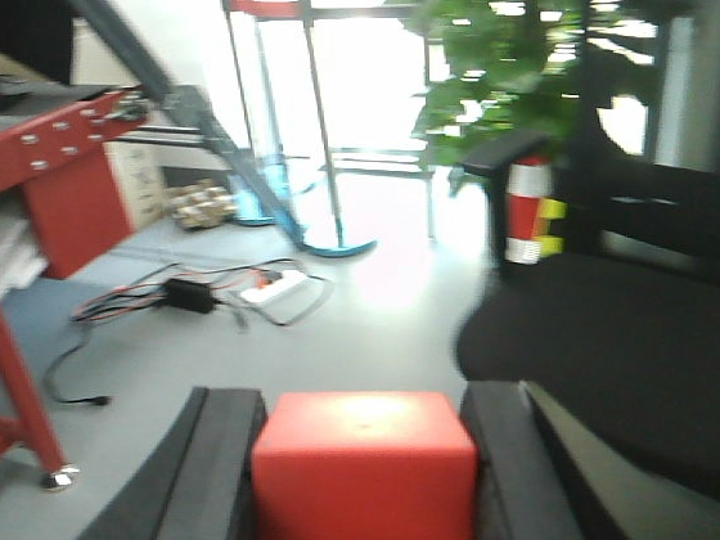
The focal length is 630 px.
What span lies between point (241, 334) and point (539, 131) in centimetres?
109.0

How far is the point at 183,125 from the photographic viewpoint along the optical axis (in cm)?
165.6

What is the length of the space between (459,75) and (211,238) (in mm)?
1190

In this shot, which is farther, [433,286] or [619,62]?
[433,286]

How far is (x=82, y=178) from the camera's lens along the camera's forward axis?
1458 millimetres

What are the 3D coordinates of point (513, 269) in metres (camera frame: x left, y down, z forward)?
(-0.296, -0.002, 1.230)

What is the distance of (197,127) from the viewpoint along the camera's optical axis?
1.708 metres

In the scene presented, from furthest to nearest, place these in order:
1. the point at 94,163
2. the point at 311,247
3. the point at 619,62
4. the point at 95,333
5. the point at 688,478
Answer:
the point at 311,247
the point at 95,333
the point at 94,163
the point at 619,62
the point at 688,478

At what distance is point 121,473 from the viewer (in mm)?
1470

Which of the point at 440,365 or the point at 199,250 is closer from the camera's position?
the point at 440,365

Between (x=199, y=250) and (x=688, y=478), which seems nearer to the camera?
(x=688, y=478)

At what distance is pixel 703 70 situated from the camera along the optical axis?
1.093 metres

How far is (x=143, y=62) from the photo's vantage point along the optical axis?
4.892 feet

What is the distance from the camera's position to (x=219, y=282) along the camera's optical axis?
7.105 ft

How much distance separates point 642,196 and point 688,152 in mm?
106

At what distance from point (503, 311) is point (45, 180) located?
99.7cm

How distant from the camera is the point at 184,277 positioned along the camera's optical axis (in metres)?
2.226

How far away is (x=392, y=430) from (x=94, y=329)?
82.74 inches

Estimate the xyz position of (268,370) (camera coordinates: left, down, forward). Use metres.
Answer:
(0.252, 0.276, 1.745)

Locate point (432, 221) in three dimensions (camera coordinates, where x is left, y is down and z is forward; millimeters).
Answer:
(-254, -171, 2230)

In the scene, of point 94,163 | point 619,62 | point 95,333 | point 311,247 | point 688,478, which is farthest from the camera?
point 311,247

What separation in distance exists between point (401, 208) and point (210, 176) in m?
0.881

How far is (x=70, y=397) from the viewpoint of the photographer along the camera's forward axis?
5.668 feet
